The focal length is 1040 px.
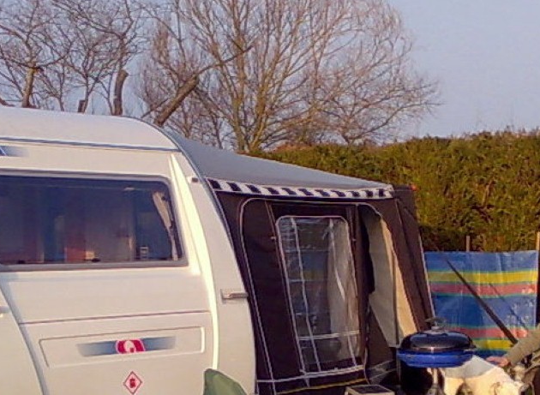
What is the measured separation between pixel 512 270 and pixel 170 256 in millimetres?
5734

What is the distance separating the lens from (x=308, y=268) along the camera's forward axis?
26.6ft

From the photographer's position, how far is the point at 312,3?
21417 mm

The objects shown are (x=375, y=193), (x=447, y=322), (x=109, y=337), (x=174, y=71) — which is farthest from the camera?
(x=174, y=71)

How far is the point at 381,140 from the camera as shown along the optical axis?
21.8m

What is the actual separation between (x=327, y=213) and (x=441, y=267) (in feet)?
11.4

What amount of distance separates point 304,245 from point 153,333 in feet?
7.87

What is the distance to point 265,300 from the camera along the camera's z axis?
23.5 feet

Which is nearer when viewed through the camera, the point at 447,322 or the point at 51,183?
the point at 51,183

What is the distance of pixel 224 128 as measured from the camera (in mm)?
21883

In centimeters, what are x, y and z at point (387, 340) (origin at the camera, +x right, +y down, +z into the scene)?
(100, 121, 886)

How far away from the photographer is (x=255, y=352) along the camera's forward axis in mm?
6605

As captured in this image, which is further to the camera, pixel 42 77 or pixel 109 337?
pixel 42 77

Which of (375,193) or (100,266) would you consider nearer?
(100,266)

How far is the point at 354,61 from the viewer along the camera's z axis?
2164 cm

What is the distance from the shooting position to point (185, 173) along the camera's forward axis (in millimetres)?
6598

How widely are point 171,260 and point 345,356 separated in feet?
8.01

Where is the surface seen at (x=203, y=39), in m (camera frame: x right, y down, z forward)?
(-1.35, -3.20, 21.15)

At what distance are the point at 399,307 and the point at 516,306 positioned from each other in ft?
8.65

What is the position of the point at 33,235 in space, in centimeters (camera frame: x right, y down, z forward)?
(-133, 21, 572)

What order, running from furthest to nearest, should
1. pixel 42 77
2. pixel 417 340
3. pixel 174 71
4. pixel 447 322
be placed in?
pixel 174 71 > pixel 42 77 > pixel 447 322 > pixel 417 340

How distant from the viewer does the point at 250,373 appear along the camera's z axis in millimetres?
6411

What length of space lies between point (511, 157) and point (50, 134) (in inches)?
275
